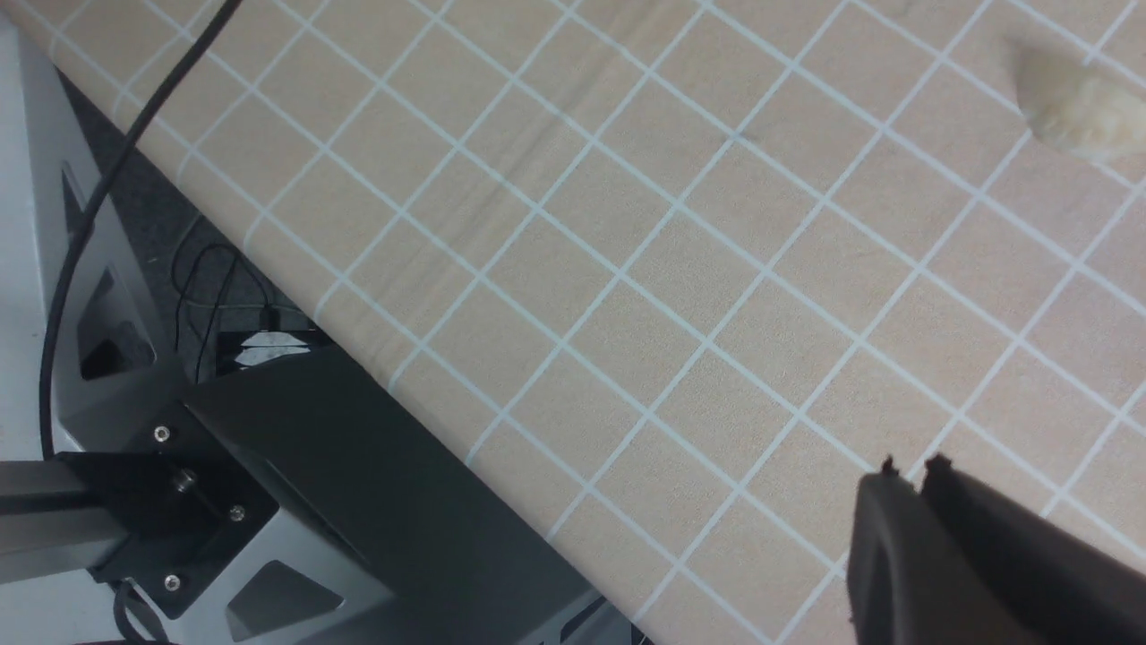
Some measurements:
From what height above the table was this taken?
0.349 m
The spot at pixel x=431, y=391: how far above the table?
0.000 m
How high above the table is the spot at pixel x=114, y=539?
0.069 m
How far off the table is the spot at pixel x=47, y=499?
0.085 m
